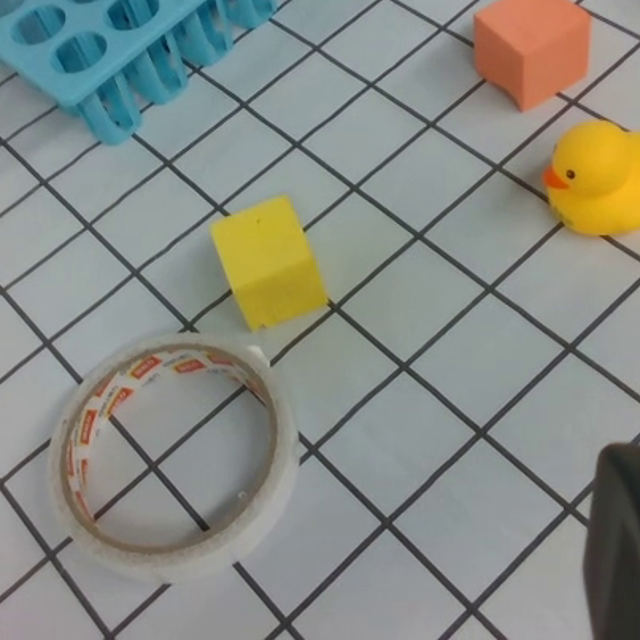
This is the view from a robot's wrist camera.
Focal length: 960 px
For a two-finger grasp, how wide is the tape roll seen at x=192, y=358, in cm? roughly 9.0 cm
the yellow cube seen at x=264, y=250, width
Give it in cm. roughly 3.3 cm
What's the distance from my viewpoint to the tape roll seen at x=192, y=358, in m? roughly 0.379 m
